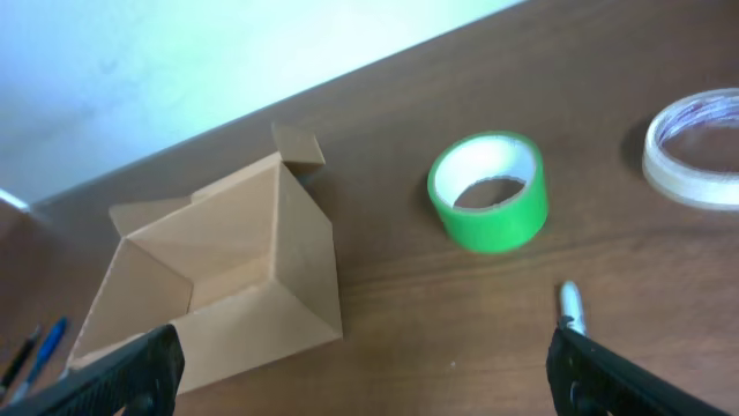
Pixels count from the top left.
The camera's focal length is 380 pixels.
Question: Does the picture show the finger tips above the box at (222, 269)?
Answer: no

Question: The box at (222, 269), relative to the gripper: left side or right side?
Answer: left

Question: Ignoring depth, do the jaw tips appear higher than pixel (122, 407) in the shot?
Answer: yes

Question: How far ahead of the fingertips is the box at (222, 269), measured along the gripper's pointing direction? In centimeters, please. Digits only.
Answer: 29.1

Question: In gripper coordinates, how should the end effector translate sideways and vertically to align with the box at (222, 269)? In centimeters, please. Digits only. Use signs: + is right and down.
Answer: -16.9, 17.6

